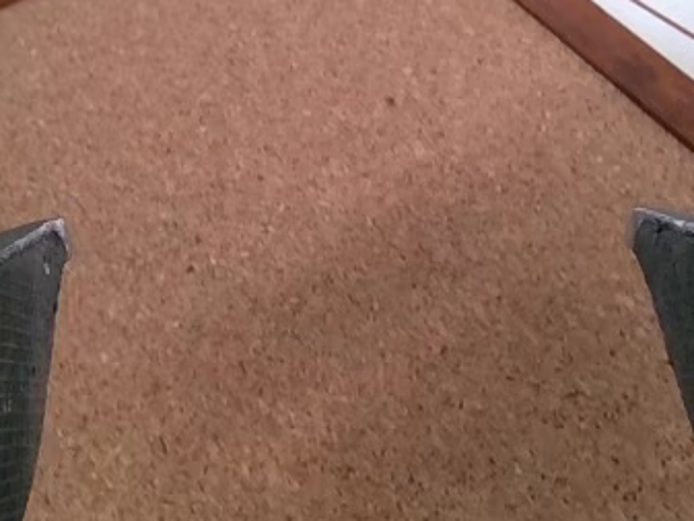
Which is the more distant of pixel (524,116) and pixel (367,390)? Pixel (524,116)
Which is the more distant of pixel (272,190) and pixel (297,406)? Pixel (272,190)
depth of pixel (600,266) 206 millimeters
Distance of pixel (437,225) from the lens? 214 millimeters
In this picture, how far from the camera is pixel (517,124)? 232 millimeters
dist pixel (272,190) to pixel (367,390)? 64 millimeters
